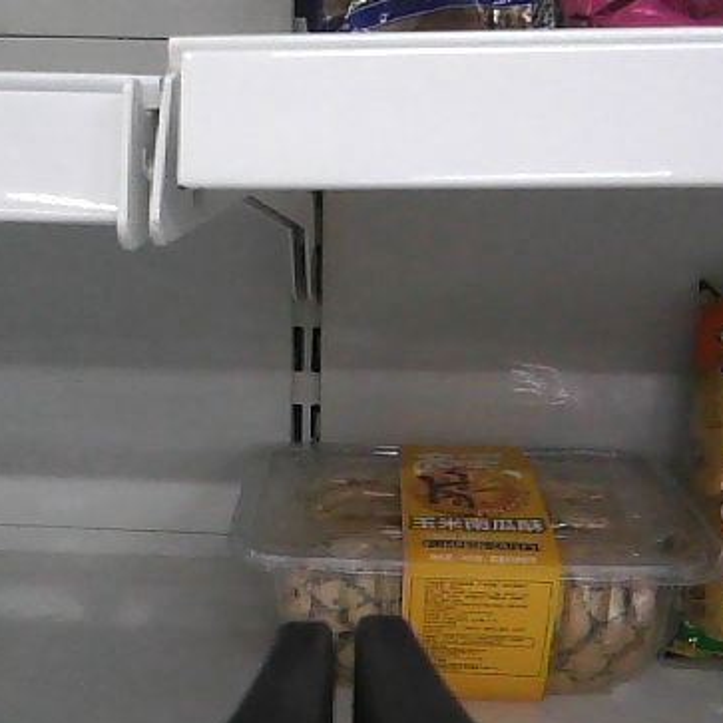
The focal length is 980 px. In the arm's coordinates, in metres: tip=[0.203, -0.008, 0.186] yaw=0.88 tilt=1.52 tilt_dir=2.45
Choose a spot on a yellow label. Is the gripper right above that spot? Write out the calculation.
Yellow label: at (479, 558)
Spot straight below the gripper: below the picture
Error right in the picture ≈ 0.069 m
Error up in the picture ≈ 0.295 m
Picture right, in the arm's axes = (cos(yaw), sin(yaw)) = (cos(0.88), sin(0.88)) = (0.637, 0.771)
Picture up, in the arm's axes = (-sin(yaw), cos(yaw)) = (-0.771, 0.637)
Move = error right × picture right + error up × picture up = 0.069 × (0.637, 0.771) + 0.295 × (-0.771, 0.637) = (-0.183, 0.241) m
New position = tip + move = (0.203, -0.008) + (-0.183, 0.241) = (0.020, 0.233) m
Length of the move = √((-0.183)² + 0.241²) = 0.303 m
Lined up (within 0.02 m)? 0.303 ≥ 0.02, so no
